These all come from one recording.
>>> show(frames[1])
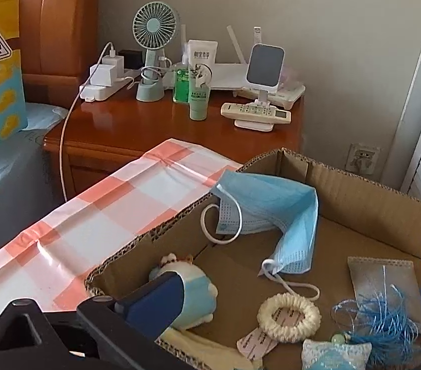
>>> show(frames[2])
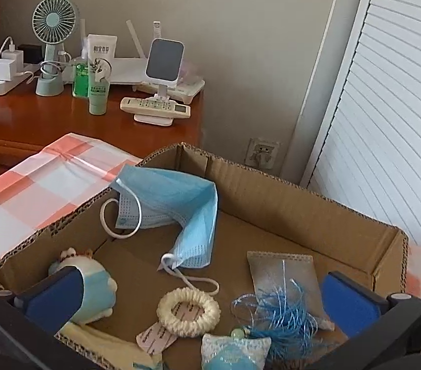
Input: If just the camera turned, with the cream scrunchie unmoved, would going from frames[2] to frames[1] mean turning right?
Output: no
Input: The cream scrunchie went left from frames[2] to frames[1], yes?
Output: no
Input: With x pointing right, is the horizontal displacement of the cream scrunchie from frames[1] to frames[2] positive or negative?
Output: negative
